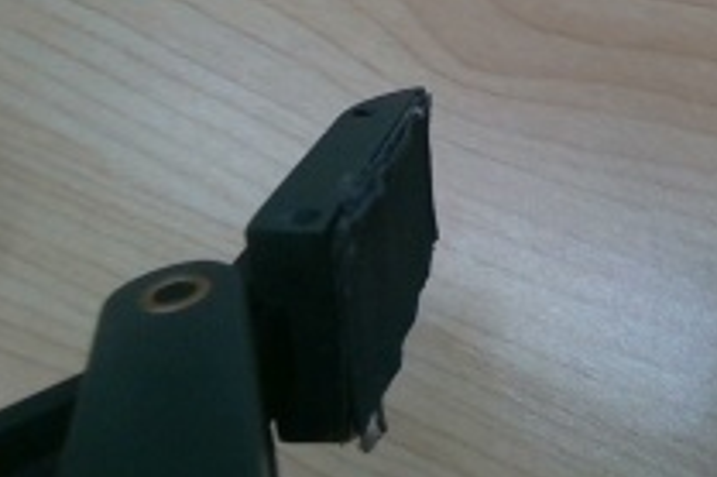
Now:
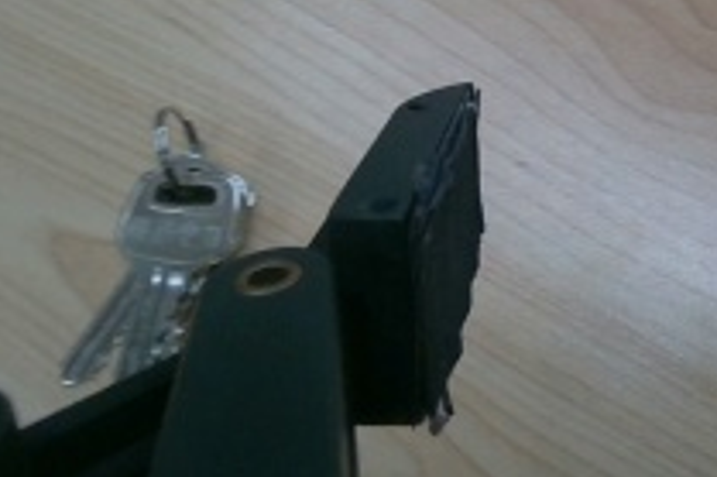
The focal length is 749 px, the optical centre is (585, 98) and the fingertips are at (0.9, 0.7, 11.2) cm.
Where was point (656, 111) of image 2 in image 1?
[478, 78]
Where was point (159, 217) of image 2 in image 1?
out of view
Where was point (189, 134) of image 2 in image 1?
out of view
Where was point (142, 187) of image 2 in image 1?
out of view
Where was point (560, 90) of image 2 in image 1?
[366, 62]
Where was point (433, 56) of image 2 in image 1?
[216, 35]
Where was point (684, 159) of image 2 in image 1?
[511, 129]
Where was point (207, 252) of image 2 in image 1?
out of view
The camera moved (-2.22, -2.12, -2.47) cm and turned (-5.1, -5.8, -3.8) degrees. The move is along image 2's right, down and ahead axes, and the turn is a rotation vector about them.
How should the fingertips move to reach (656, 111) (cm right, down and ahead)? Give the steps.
Match in image 1: (478, 78)
Lens distortion: small
With the camera's turn undone = (478, 78) rotated by (5.1, 5.8, 3.8) degrees = (558, 7)
Parallax in y = 7 - 111 = -104 px
Pixels from centre = 7 - 98 = -91 px
Depth = (focal length * move down - pixels from centre * move ahead) / parallax = (749 * (-2.12) - (-91) * (-2.47)) / (-104) = (-1587.88 - 224.77) / (-104) = -1812.65 / (-104) = 17.4 cm
Right of the camera = (x - centre x) * depth / focal length = (656 - 585) * 17.4 / 749 = 1.6 cm
Down from the camera = (y - centre y) * depth / focal length = (111 - 98) * 17.4 / 749 = 0.3 cm
From the fingertips = (right, down, depth) - fingertips = (1.6, 0.3, 17.4) - (0.9, 0.7, 11.2) = (0.7, -0.4, 6.2) cm
Between the fingers? no
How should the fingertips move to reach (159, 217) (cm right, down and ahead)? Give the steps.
Match in image 1: out of view, so can't triangulate
Depth ~ 15.6 cm
Right of the camera = (x - centre x) * depth / focal length = (159 - 585) * 15.6 / 749 = -8.9 cm
Down from the camera = (y - centre y) * depth / focal length = (217 - 98) * 15.6 / 749 = 2.5 cm
From the fingertips = (right, down, depth) - fingertips = (-8.9, 2.5, 15.6) - (0.9, 0.7, 11.2) = (-9.8, 1.8, 4.4) cm
Between the fingers? no
